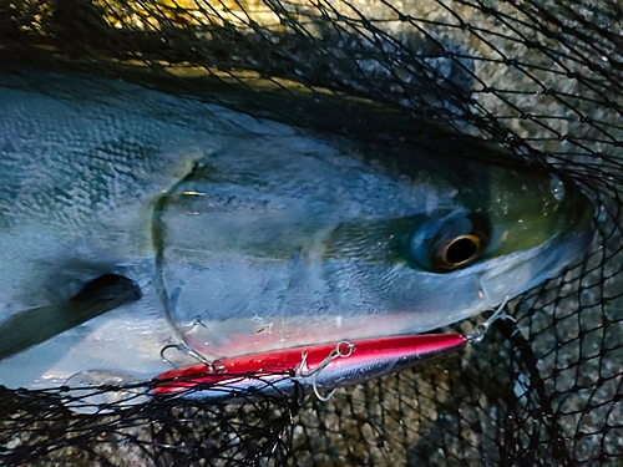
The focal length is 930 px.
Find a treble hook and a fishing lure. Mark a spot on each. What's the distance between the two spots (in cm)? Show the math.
Treble hook: at (323, 366), depth ≈ 39.7 cm
Fishing lure: at (305, 369), depth ≈ 40.4 cm
Offset across the image ≈ 0.8 cm
Depth offset = 40.4 − 39.7 = 0.7 cm
Straight-line distance = √(offset across the image² + depth offset²) = √(0.8² + 0.7²) = 1.1 cm
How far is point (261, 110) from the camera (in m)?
0.387
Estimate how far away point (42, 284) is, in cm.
38.0
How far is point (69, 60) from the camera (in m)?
0.401
